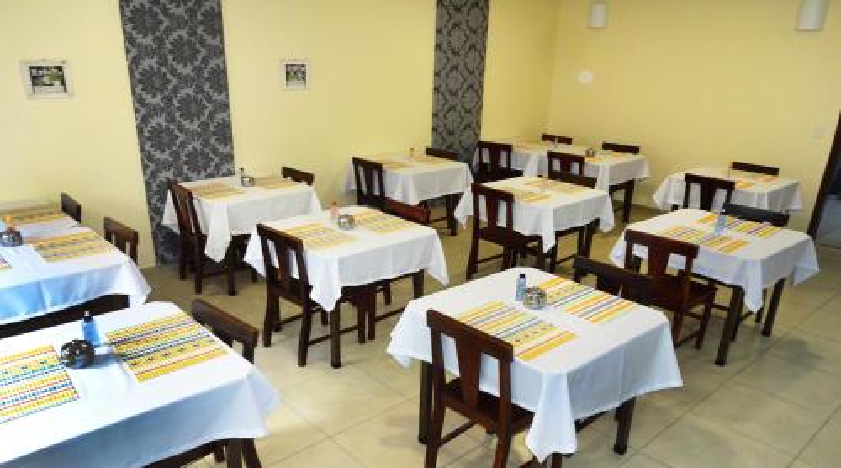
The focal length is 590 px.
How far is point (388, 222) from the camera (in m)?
3.752
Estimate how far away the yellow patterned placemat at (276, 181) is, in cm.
474.6
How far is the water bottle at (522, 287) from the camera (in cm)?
262.4
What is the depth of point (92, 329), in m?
2.061
